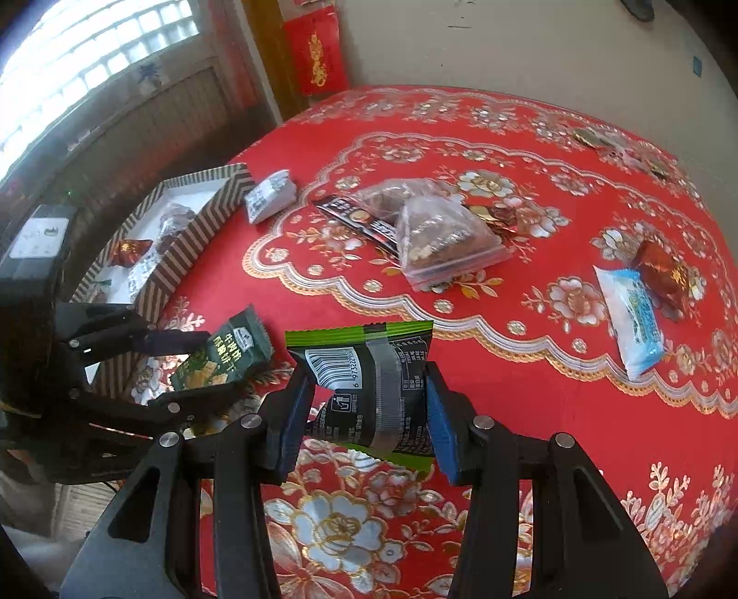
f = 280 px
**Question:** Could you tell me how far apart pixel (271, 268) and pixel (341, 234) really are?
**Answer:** around 0.065 metres

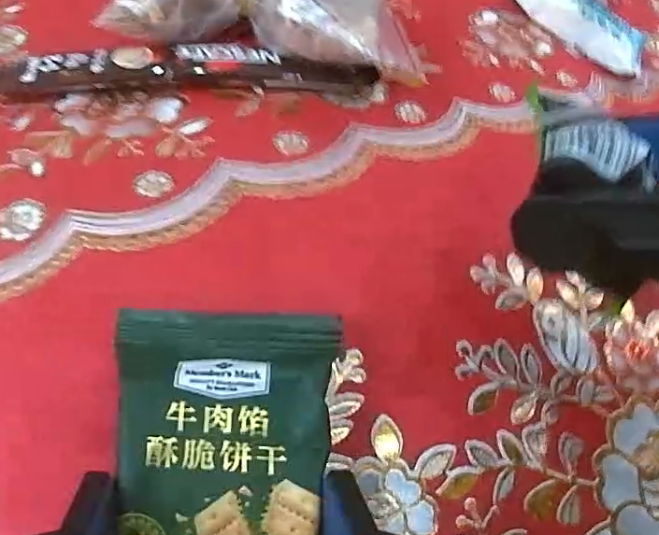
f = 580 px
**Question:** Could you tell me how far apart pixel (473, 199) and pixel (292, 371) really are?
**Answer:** around 0.100 metres

